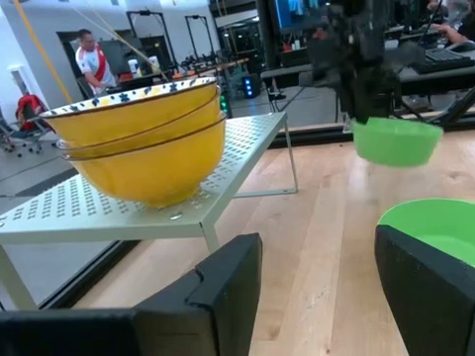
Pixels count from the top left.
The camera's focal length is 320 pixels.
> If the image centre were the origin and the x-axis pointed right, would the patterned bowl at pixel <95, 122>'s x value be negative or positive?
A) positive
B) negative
B
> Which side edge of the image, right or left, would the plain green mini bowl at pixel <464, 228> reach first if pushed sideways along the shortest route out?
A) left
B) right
B
